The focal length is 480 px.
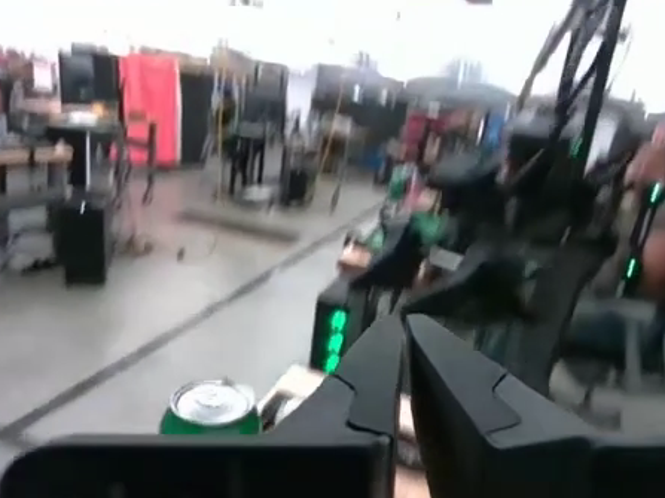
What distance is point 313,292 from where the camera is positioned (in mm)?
3745

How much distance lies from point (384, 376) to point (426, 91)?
5616 mm

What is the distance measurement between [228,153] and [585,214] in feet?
18.389

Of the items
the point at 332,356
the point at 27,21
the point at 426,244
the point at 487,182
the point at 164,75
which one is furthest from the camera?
the point at 164,75

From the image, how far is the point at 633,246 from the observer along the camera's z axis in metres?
1.670

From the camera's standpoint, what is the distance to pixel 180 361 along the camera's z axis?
8.495ft

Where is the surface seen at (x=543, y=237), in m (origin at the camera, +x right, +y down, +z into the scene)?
(0.187, -0.011, 0.415)

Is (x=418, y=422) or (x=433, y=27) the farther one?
(x=433, y=27)

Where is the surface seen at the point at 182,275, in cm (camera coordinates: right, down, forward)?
(-113.6, 20.5, 373.5)

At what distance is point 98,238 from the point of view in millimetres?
3258

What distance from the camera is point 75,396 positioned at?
2.204 meters

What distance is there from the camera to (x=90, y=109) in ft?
13.661

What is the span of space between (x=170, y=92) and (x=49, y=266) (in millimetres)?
2704

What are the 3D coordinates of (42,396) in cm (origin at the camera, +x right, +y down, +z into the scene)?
(-127.5, 65.0, 217.9)

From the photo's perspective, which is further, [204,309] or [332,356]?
[204,309]

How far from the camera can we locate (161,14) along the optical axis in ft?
17.377

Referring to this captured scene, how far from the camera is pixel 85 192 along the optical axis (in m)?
3.431

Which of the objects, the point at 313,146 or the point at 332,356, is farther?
the point at 313,146

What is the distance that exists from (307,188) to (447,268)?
17.709 ft

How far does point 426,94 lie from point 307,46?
1408 mm

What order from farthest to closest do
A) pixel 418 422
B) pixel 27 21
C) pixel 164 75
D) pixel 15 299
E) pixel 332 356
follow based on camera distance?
pixel 164 75 > pixel 27 21 > pixel 15 299 > pixel 332 356 > pixel 418 422

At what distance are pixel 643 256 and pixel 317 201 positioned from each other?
14.697 feet

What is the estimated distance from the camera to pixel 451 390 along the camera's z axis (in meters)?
0.069
